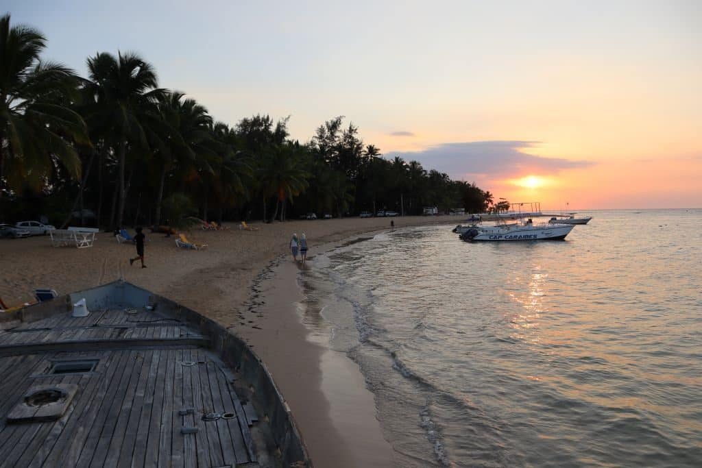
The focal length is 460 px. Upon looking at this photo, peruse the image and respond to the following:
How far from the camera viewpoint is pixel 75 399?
4.97 metres

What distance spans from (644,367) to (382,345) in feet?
18.1

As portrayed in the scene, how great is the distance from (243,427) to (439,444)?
3.19m

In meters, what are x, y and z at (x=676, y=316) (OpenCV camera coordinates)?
(9.95, 2.54, 14.00)

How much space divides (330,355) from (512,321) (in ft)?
20.5

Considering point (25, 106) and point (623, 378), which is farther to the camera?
point (25, 106)

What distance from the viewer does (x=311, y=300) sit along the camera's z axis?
16.1 m

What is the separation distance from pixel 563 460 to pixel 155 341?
19.9ft

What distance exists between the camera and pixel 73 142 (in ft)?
102

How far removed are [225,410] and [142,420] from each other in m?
0.80

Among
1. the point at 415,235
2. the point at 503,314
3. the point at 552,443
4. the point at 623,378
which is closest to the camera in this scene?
the point at 552,443

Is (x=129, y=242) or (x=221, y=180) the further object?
(x=221, y=180)

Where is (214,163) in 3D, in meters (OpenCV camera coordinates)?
(-11.26, -5.84, 37.88)

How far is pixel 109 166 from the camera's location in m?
41.1

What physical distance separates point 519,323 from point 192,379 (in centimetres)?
1025

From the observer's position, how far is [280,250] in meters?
32.2

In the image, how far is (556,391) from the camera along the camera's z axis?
8.23 metres

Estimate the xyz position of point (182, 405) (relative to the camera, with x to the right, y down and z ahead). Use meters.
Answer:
(-1.82, 1.84, 4.92)

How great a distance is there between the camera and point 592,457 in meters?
6.13

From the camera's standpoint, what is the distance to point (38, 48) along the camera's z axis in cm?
1881

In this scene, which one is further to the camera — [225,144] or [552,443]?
[225,144]

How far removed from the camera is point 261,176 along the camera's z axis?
165 ft

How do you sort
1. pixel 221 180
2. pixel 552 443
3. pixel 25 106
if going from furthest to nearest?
pixel 221 180 → pixel 25 106 → pixel 552 443
